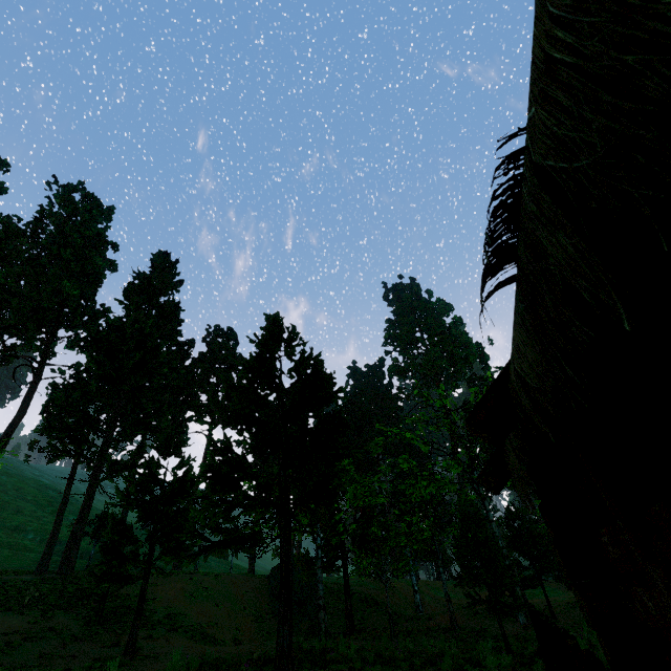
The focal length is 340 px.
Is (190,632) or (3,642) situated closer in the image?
(3,642)

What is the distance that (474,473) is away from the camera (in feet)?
71.7

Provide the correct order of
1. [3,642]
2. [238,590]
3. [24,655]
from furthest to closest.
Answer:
[238,590]
[3,642]
[24,655]

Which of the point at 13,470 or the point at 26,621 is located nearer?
the point at 26,621

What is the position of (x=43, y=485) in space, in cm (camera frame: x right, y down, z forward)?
(-5404, 2785, 6209)

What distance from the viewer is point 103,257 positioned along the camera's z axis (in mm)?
34562

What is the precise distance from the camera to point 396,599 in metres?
32.8

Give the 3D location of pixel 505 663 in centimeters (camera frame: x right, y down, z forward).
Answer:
(366, 703, 720)

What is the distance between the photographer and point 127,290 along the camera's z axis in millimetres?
36531

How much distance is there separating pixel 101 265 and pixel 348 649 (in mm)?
35254

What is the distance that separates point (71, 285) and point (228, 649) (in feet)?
85.5

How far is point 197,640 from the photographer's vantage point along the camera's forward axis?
55.3 feet

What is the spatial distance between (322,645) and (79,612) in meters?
16.6

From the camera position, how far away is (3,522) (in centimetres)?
4041

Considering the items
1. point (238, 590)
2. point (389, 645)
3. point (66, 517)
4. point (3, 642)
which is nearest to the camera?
point (389, 645)

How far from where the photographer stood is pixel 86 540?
134 ft

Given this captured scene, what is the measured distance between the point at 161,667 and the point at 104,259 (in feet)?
116

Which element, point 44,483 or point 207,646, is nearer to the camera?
point 207,646

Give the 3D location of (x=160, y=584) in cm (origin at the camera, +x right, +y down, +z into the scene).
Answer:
(-1139, 1625, 2189)

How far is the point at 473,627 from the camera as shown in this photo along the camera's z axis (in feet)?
59.3

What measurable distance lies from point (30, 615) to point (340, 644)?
18371mm

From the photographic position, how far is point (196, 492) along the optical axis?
15664 mm

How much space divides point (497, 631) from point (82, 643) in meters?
18.6
